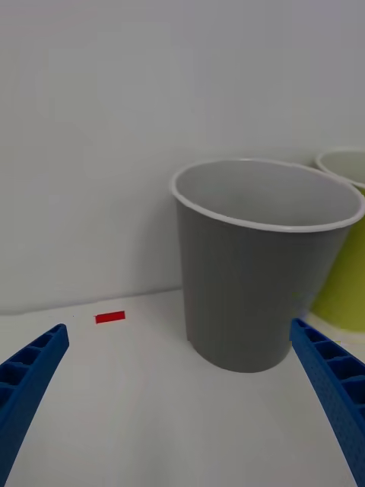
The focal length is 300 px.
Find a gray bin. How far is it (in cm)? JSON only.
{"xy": [254, 281], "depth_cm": 29.7}
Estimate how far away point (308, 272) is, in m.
0.29
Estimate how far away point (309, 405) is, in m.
0.35
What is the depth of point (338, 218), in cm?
33.2
